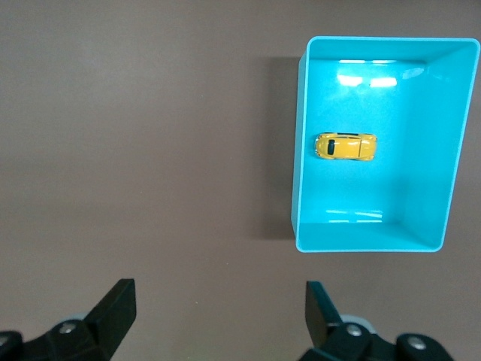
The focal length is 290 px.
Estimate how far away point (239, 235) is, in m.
0.56
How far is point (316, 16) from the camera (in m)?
0.48
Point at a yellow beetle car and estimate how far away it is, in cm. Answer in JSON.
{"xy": [333, 146], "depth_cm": 49.8}
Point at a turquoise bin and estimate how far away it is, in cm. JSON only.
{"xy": [401, 90], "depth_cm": 50.6}
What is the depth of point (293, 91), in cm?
50.4
